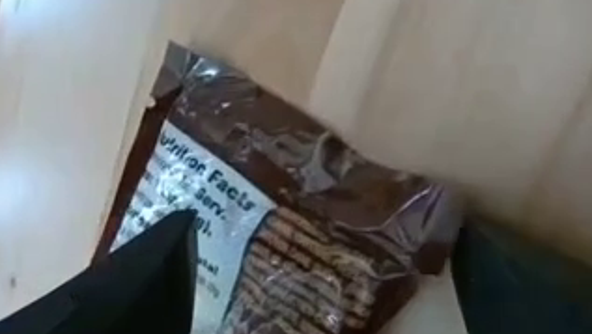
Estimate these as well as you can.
Depth estimate for pixel (305, 280), please. Use mm. Roughly is fine. Number only.
119

Depth estimate for the brown packet at (281, 269), please. Use mm. Roughly is fine. Number only.
121

Depth reading at pixel (499, 247) (mm)? Roughly is fine. Number only.
91

Where along the depth axis is pixel (338, 185), counting from the camera (mm)? Roughly is fine. Number only.
118

